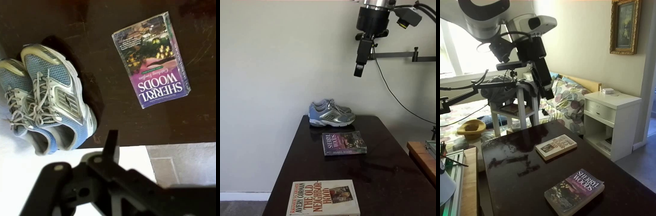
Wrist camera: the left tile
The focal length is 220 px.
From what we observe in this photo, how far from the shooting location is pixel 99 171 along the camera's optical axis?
10.7 centimetres

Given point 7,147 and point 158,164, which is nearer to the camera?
point 7,147

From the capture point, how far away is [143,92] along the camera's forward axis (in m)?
0.47

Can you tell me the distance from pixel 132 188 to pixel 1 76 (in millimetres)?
564

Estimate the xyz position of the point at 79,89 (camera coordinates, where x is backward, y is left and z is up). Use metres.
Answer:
(-0.545, 0.066, 0.044)

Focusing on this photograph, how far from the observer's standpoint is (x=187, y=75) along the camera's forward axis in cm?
45.8

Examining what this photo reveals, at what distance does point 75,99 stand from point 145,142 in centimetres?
22.2

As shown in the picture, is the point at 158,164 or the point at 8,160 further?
the point at 158,164

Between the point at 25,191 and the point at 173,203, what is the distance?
686 millimetres

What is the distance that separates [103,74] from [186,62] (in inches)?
7.78

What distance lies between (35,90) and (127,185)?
18.41 inches

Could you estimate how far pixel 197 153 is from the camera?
1.56 m

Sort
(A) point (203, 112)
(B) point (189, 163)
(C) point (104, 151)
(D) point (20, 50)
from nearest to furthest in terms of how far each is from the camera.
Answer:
1. (C) point (104, 151)
2. (A) point (203, 112)
3. (D) point (20, 50)
4. (B) point (189, 163)

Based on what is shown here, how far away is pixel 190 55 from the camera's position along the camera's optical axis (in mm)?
437

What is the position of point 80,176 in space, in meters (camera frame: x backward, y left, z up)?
(-0.113, 0.013, -0.034)

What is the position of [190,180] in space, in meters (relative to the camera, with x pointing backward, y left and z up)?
(-1.746, -0.678, -0.604)

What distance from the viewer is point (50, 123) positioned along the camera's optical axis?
516 millimetres

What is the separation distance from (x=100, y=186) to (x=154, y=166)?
70.22 inches

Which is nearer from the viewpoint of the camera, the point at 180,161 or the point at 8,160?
the point at 8,160

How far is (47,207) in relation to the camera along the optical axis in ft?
0.28

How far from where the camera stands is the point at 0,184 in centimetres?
61.4

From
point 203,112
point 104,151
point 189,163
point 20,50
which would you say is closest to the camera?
point 104,151

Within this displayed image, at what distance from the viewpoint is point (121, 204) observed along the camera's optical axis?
97 millimetres
